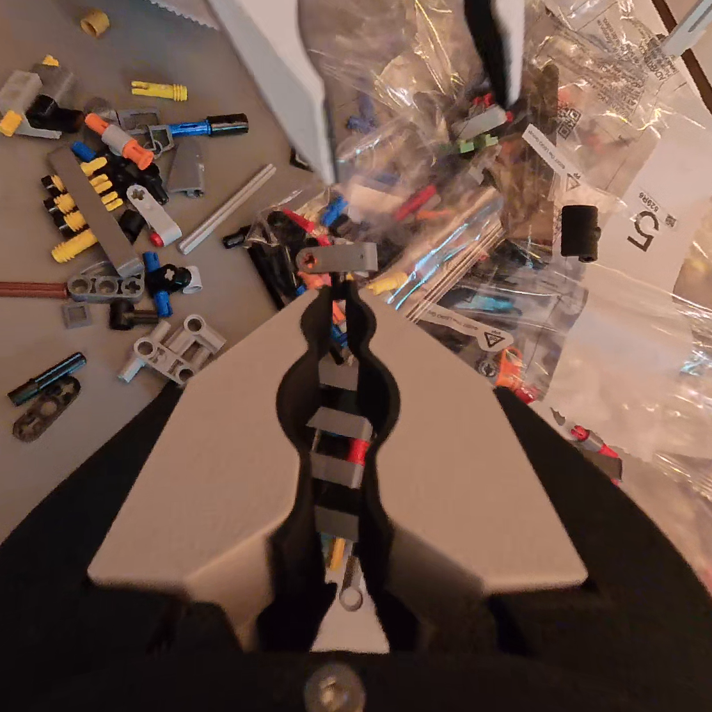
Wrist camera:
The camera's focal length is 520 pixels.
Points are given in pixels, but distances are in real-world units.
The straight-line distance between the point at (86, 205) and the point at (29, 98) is 42 millimetres.
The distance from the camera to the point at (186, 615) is 60 millimetres.
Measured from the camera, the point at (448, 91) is 237 millimetres away.
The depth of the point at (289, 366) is 99 millimetres.
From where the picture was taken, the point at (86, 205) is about 168 millimetres away.
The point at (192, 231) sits 194 millimetres from the camera.
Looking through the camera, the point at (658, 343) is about 195 millimetres away.
